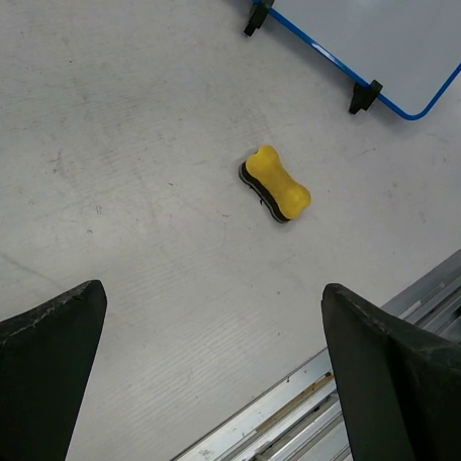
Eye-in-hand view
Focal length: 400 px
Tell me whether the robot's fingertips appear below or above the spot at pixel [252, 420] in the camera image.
Above.

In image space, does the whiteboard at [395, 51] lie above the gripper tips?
Yes.

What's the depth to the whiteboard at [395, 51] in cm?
About 42.2 cm.

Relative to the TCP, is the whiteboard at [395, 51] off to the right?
yes

